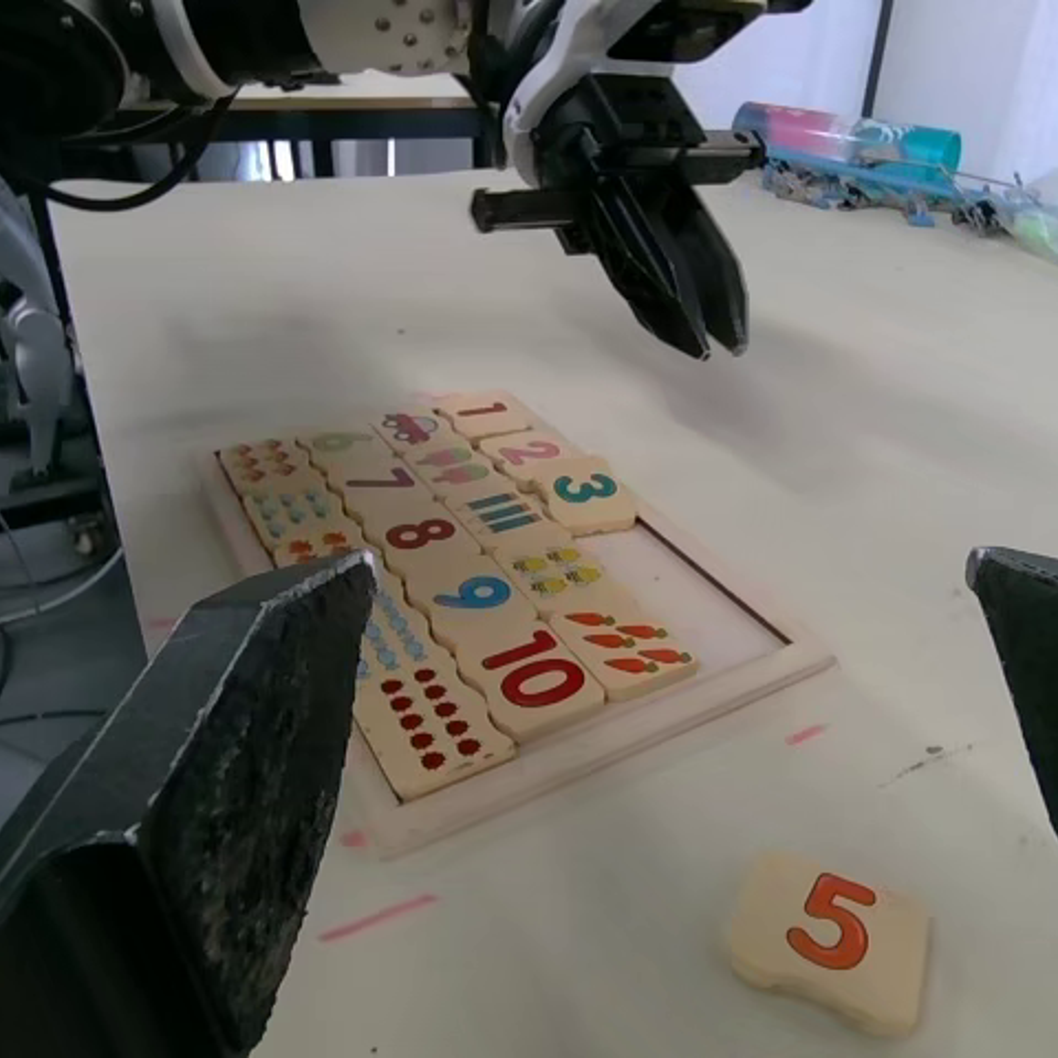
Question: Verify: width of the tile located at <838, 942> > 71 mm? Reply YES or NO.
Answer: NO.

